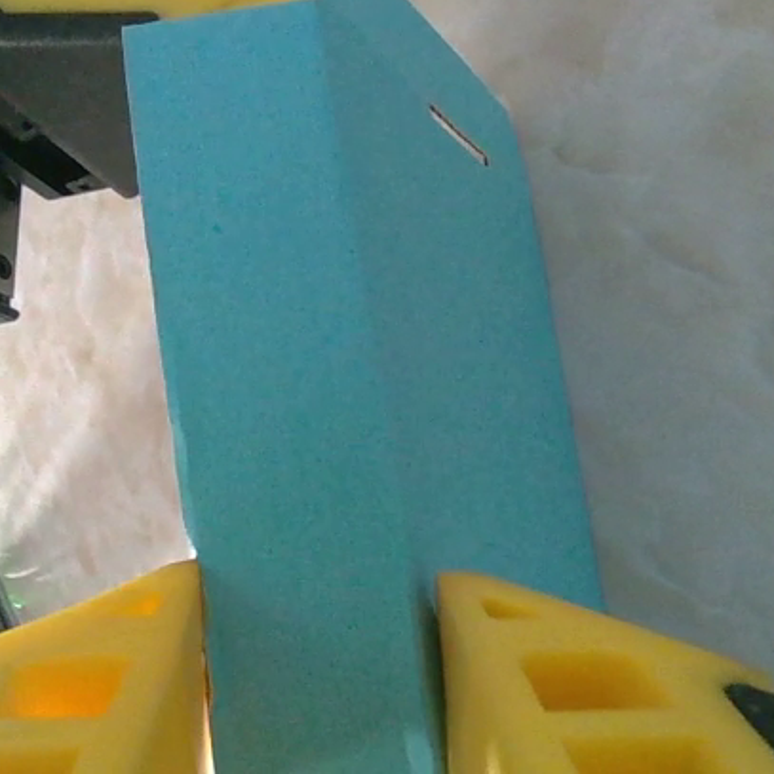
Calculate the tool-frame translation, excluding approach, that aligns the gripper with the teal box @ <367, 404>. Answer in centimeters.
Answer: right by 0.5, up by 2.7
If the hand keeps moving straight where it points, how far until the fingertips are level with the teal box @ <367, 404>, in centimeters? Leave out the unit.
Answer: 0.5
